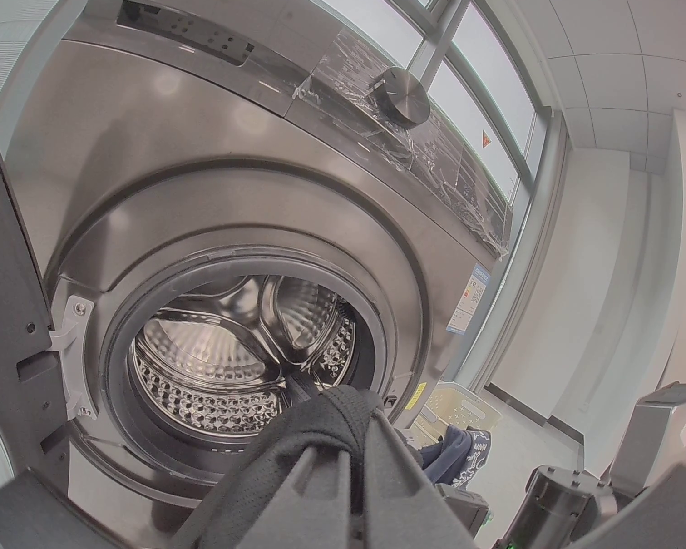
**Question:** depth of the surface at [464, 182]
(A) 25.5 centimetres
(B) 45.7 centimetres
**Answer:** A

**Question:** Find the distance between the surface at [308, 67] and the camera.
(A) 14.4 centimetres
(B) 28.1 centimetres
**Answer:** A

**Question:** Looking at this photo, what's the depth of the surface at [300, 319]?
(A) 37.3 centimetres
(B) 120.9 centimetres
(C) 55.2 centimetres
(D) 81.7 centimetres
**Answer:** C

**Question:** Which one is less deep in the scene, the surface at [485, 257] or the surface at [267, 96]?
(A) the surface at [485, 257]
(B) the surface at [267, 96]
**Answer:** B

**Question:** How far does the camera sit from the surface at [199, 364]?
(A) 14.2 centimetres
(B) 7.9 centimetres
(C) 25.5 centimetres
(D) 45.8 centimetres
**Answer:** D

